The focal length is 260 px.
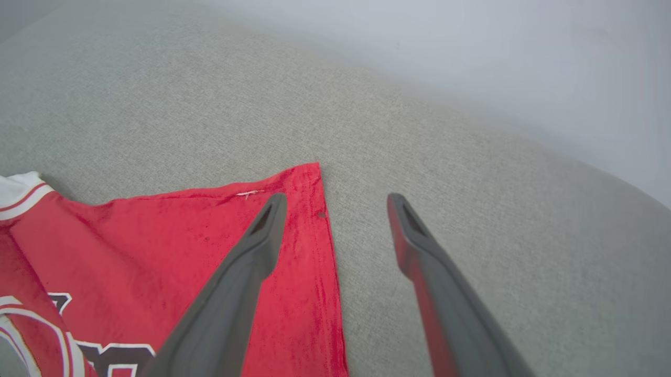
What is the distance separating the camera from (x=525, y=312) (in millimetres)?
218

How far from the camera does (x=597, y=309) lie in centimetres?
22.2

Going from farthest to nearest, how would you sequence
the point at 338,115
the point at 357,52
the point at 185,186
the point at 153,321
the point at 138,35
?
the point at 357,52
the point at 138,35
the point at 338,115
the point at 185,186
the point at 153,321

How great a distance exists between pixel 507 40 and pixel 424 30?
13.2 centimetres

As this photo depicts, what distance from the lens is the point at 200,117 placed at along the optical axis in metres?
0.31

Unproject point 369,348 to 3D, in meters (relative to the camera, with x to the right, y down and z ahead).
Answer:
(0.029, 0.132, 0.203)

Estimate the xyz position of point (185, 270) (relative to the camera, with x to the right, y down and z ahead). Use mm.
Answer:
(-133, 77, 227)

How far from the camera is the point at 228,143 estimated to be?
29.1 cm

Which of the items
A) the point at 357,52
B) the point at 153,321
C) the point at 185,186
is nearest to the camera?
the point at 153,321

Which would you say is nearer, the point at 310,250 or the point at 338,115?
the point at 310,250

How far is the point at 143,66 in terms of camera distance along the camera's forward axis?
0.36 meters

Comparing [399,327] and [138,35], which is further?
[138,35]

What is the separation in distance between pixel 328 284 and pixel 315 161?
129 mm

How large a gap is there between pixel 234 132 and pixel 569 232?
38.1 centimetres

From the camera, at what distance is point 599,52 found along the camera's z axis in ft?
1.11

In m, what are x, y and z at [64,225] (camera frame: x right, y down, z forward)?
(-0.258, 0.039, 0.233)

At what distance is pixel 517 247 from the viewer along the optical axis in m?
0.24

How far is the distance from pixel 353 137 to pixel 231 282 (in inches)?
9.93

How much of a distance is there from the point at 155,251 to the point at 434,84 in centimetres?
53.2

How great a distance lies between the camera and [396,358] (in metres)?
0.20

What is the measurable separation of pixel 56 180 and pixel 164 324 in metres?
0.22

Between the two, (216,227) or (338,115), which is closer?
(216,227)

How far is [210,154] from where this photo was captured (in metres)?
0.28
